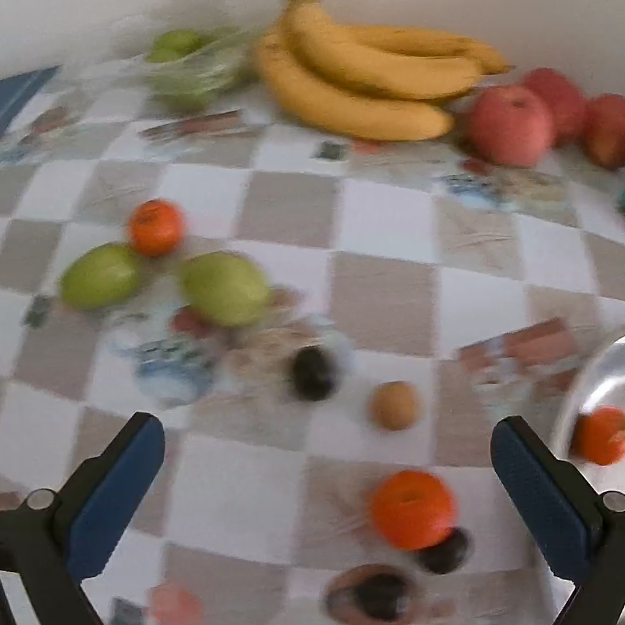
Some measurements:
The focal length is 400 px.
**Tracing a straight line with your finger from the green pear at <227, 287> toward the small orange at <412, 510>, do you move right or left?**
Right.

**If the image is revealed gradually from the bottom up, which of the small orange at <412, 510> or the green pear at <227, 287> appears first?**
The small orange.

